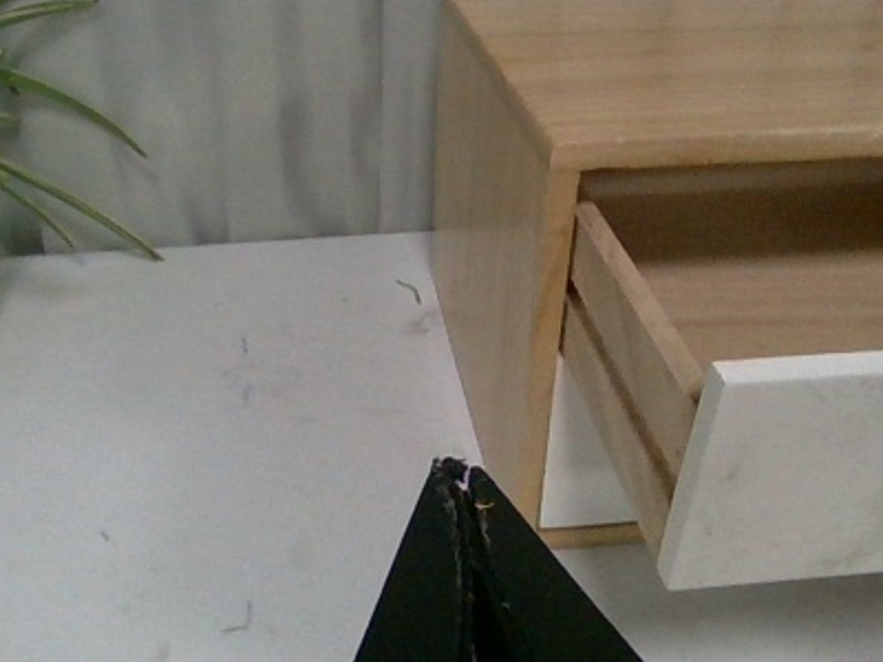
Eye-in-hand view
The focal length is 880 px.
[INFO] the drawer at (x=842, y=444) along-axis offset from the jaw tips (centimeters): 9.6
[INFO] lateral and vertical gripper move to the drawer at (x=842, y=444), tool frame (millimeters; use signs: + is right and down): [+116, +79]
